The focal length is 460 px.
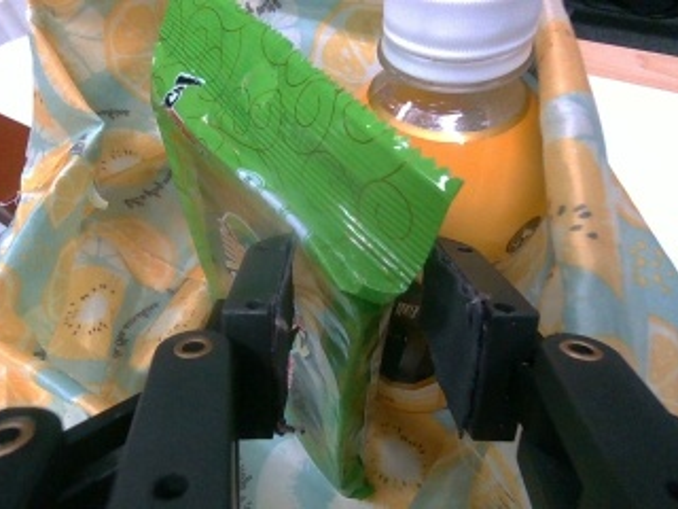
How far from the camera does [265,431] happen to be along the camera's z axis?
0.257 feet

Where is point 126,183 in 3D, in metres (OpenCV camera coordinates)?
(-0.111, -0.037, 0.232)

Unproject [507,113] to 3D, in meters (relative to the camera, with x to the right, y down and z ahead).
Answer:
(0.036, -0.030, 0.102)

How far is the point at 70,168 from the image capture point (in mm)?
175

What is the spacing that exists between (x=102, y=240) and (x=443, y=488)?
0.187 m

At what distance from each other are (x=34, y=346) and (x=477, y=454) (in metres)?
0.166

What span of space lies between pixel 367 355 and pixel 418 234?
33 mm

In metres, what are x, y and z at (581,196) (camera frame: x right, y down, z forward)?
(0.046, -0.011, 0.090)

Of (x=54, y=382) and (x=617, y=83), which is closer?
(x=54, y=382)

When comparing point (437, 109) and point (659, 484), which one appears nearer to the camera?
point (659, 484)

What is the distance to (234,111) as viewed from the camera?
0.306ft

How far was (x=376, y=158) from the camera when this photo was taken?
3.08 inches

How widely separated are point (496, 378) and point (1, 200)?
0.245 metres

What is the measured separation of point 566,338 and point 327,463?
0.114m

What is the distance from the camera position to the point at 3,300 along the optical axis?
149 millimetres

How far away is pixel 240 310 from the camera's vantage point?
0.238ft

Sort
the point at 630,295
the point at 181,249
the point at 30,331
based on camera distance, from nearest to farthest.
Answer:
the point at 630,295 → the point at 30,331 → the point at 181,249

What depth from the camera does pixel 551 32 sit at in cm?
9.8

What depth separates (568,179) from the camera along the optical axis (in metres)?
0.092

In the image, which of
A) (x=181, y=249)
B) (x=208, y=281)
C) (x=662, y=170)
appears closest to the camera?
(x=208, y=281)

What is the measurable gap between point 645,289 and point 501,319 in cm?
5.1

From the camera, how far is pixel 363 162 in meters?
0.082

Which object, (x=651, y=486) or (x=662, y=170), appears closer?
(x=651, y=486)
